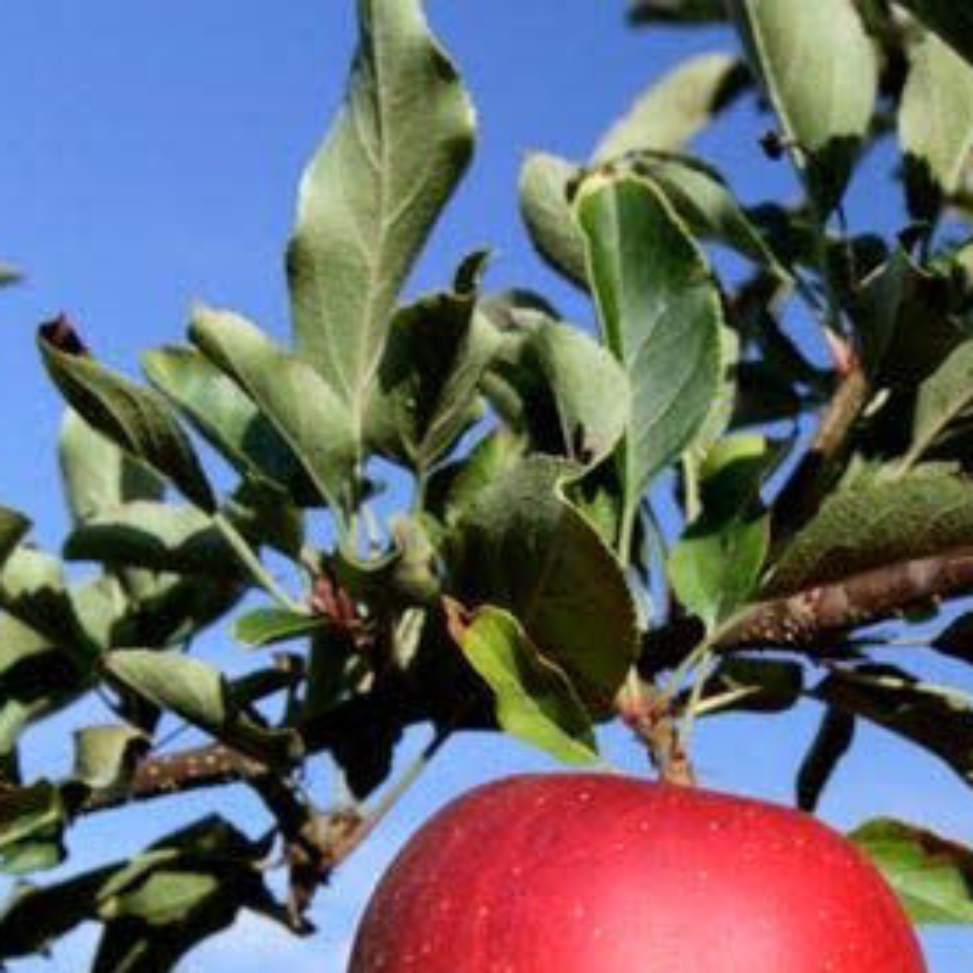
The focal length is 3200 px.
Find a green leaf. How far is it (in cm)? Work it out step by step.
Location: (652, 323)
Opposite edges: (628, 176), (677, 460)
Span in the image = √((677 - 628)² + (460 - 176)²) = 288 px
Actual span ≈ 4.0 cm
Depth = focal length · actual span / span in the image = 3200 · 4.0 / 288 = 44.4 cm
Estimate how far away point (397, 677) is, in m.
0.474
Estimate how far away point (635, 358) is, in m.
0.449
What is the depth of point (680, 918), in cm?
43.6
